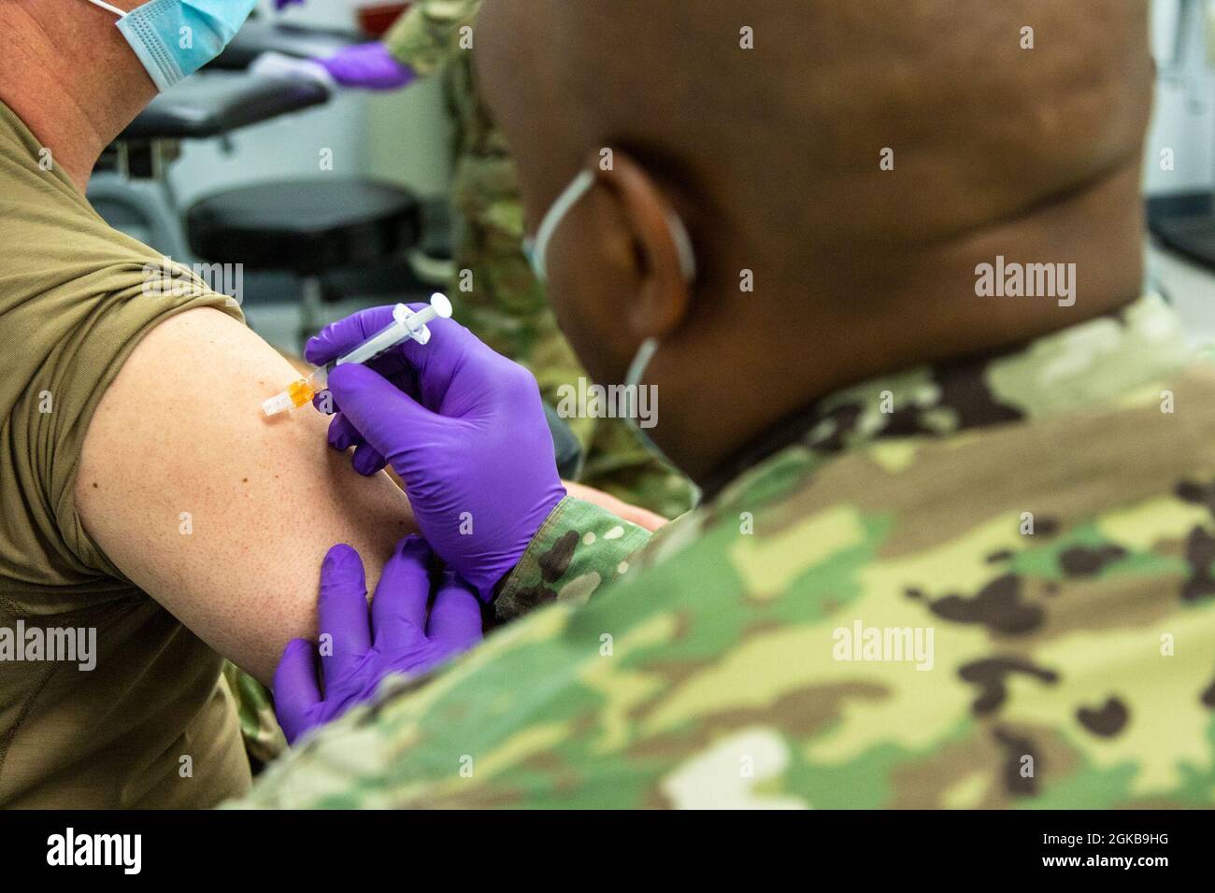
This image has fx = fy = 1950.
> Range to the purple nitrile glove at (448, 439)?
89.6 cm
> Tell me how wide the purple nitrile glove at (448, 439) is.
9.2 cm
> How far is the camouflage collar at (982, 388) from the purple nitrile glove at (448, 439)?
30.1 cm
> So how far away from us is the syringe at (364, 352) in this picture?
90.8 cm
